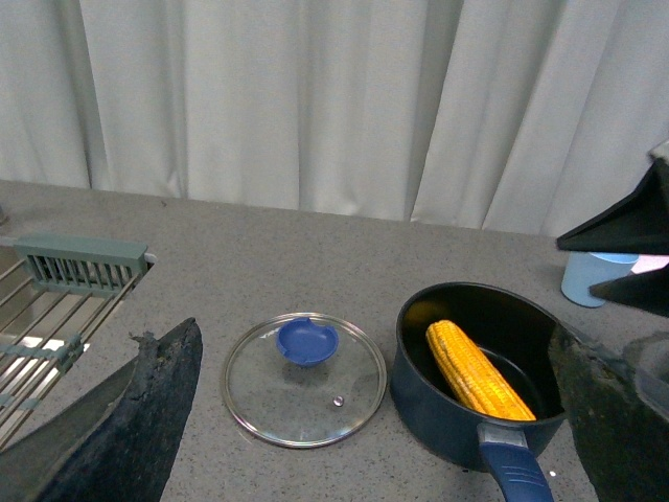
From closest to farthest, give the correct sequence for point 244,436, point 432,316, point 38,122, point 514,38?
point 244,436 < point 432,316 < point 514,38 < point 38,122

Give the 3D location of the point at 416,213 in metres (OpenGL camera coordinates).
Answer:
(0.141, 0.075, -0.714)

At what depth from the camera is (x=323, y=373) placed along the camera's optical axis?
436mm

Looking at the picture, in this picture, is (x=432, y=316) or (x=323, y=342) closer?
(x=323, y=342)

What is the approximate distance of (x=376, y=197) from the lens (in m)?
0.70

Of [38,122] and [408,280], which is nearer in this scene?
[408,280]

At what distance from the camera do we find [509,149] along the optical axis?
648mm

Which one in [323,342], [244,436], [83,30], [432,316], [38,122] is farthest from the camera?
[38,122]

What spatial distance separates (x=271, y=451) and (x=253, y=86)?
50.6 cm

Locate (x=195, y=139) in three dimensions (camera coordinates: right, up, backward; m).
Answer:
(-0.229, 0.196, -0.689)

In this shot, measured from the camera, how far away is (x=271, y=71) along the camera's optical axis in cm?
61.1

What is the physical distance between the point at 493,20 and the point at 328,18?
0.725 feet

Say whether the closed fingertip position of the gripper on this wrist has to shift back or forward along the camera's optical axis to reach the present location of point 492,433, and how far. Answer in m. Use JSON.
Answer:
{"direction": "forward", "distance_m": 0.204}

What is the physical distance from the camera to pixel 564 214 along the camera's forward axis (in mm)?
697

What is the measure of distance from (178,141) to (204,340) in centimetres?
39.6

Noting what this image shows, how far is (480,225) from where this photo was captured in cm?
72.2

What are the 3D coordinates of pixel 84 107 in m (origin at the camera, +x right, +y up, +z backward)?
(-0.422, 0.255, -0.699)

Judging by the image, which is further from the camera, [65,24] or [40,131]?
[40,131]

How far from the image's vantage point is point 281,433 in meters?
0.38

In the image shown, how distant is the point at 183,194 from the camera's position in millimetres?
760

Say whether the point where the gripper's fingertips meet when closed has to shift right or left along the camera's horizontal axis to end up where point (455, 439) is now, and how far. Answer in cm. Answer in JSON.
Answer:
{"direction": "right", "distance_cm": 8.9}

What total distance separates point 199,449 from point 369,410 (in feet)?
0.52

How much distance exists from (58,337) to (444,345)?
0.49 metres

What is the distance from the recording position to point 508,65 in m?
0.59

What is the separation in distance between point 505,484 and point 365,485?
0.402 feet

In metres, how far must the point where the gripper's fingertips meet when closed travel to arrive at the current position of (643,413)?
0.05

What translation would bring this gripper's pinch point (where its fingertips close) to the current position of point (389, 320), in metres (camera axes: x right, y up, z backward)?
(0.058, -0.059, -0.413)
